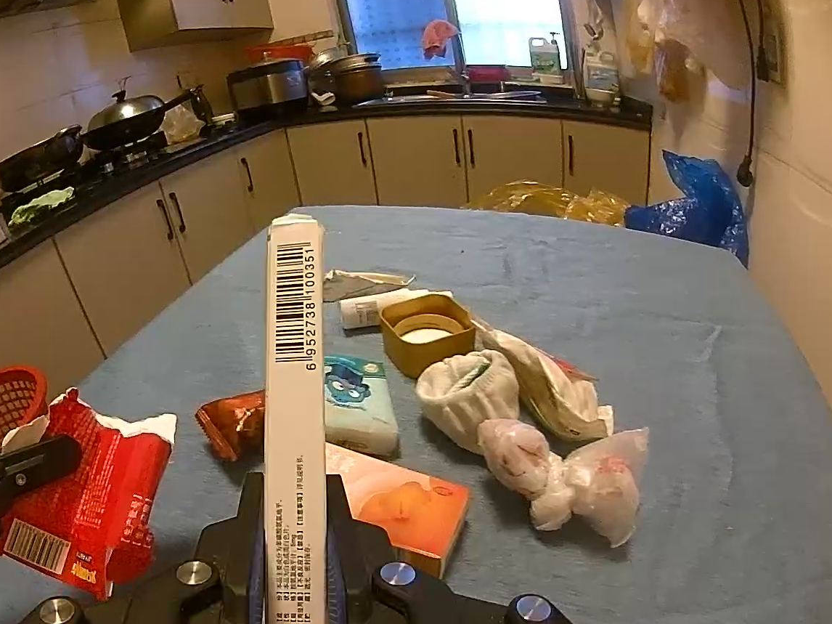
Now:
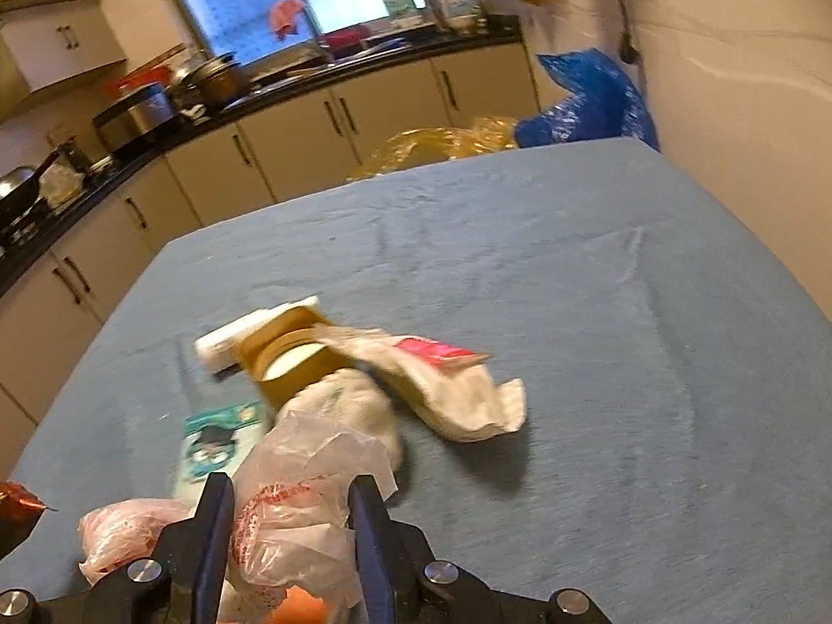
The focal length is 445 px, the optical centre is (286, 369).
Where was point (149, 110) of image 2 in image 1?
[286, 82]
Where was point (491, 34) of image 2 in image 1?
[622, 115]
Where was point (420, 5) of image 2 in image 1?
[563, 66]
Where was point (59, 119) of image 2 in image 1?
[191, 64]
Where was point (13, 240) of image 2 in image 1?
[124, 160]
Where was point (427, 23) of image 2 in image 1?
[565, 85]
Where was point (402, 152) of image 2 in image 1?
[516, 198]
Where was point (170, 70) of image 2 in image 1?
[312, 52]
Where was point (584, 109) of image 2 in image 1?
[692, 212]
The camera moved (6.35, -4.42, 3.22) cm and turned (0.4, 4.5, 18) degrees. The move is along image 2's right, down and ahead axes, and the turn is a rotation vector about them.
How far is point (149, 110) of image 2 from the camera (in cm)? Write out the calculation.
In image 1: (286, 82)
Lens distortion: too large to triangulate
Depth ≈ 149.9 cm
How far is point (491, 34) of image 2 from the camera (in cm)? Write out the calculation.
In image 1: (622, 115)
Lens distortion: too large to triangulate
Depth ≈ 107.8 cm
